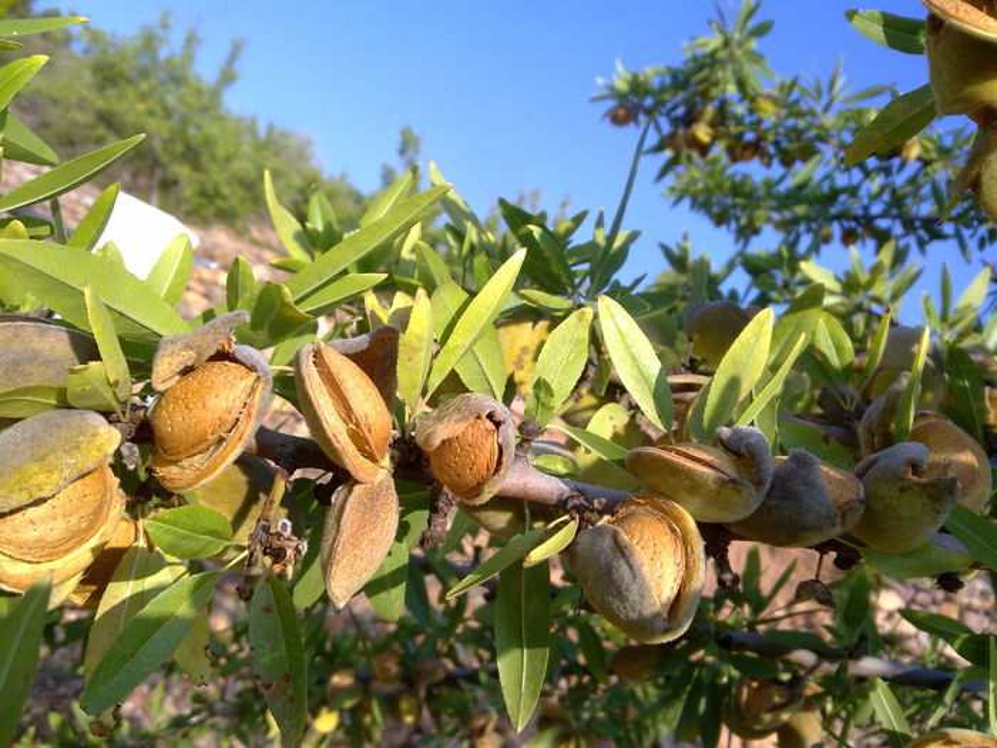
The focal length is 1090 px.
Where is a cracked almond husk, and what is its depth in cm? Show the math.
Position in the image: (205, 402)
Edges: (181, 490), (232, 312)
Span in pixels = √((232 − 181)² + (490 − 312)²) = 185 px
True span ≈ 3.9 cm
Distance from the camera = focal length × true span / span in pixels = 1090 × 3.9 / 185 = 23.0 cm
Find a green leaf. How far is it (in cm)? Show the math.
Position in the image: (523, 637)
Edges: (517, 731), (522, 564)
Span in pixels = √((522 − 517)² + (731 − 564)²) = 167 px
True span ≈ 4.2 cm
Distance from the camera = focal length × true span / span in pixels = 1090 × 4.2 / 167 = 27.4 cm
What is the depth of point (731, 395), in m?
0.278
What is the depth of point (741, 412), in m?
0.285
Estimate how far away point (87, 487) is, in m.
0.229
